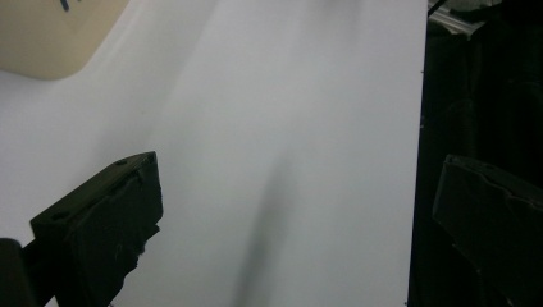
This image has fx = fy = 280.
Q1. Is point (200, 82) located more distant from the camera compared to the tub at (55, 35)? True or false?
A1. True.

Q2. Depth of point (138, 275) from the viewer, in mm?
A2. Approx. 166mm.

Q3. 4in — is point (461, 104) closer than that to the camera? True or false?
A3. False.

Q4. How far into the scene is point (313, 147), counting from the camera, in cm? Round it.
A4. Approx. 22cm.

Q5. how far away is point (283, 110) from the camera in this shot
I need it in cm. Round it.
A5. Approx. 22cm.

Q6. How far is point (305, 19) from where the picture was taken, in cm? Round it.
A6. Approx. 27cm.

